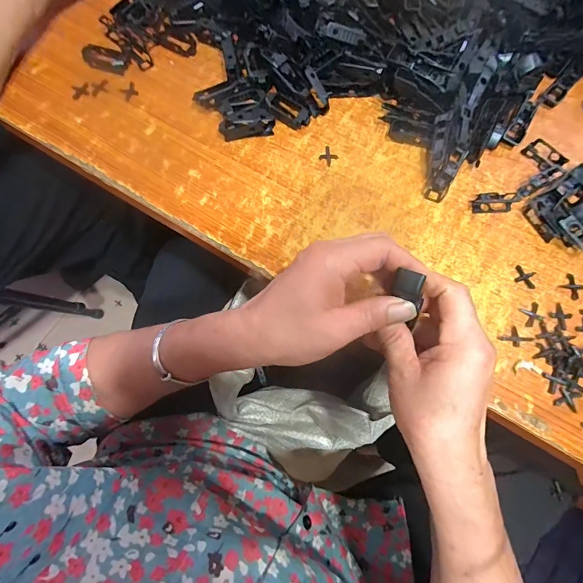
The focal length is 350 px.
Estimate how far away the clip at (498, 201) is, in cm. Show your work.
Opposite edges: (470, 202), (520, 200)
True size ≈ 4.9 cm
Apparent size = √((520 − 470)² + (202 − 200)²) = 50 px
Depth = focal length × true size ÷ apparent size = 350 × 4.9 ÷ 50 = 34.3 cm
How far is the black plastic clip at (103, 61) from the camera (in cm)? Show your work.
Opposite edges: (81, 52), (130, 64)
True size ≈ 5.6 cm
Apparent size = √((130 − 81)² + (64 − 52)²) = 50 px
Depth = focal length × true size ÷ apparent size = 350 × 5.6 ÷ 50 = 39.2 cm
